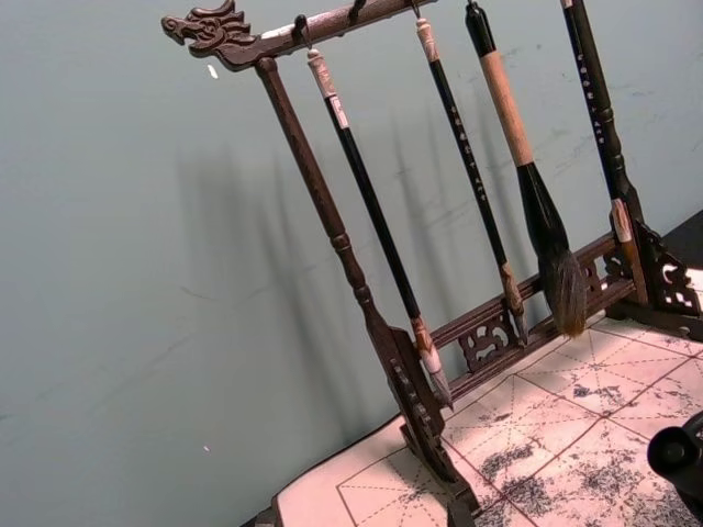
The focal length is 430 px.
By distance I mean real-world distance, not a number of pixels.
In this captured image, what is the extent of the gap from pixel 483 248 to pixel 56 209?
0.50 m

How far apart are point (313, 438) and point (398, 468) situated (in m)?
0.12

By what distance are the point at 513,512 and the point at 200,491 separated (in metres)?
0.35

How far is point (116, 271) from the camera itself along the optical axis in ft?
1.49

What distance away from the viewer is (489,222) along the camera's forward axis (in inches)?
16.36

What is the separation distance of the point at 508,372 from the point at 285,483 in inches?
12.06

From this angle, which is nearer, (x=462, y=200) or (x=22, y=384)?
(x=22, y=384)

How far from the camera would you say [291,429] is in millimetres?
530

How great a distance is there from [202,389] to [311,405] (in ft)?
0.43

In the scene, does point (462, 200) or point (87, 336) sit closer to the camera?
point (87, 336)

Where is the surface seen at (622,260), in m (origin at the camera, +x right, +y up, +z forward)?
(0.298, -0.004, 0.476)

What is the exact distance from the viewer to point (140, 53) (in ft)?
1.46

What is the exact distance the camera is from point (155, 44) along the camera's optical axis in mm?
449

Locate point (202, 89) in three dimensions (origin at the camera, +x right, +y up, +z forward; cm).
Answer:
(-16.3, 18.2, 46.6)

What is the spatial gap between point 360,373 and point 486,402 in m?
0.15

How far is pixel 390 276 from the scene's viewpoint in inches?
21.18

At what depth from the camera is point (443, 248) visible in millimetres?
565

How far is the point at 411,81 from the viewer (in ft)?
1.73

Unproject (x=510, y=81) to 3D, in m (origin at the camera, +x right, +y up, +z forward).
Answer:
(0.209, 0.234, 0.574)

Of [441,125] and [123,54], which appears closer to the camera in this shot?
[123,54]

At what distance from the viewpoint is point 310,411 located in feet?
1.76
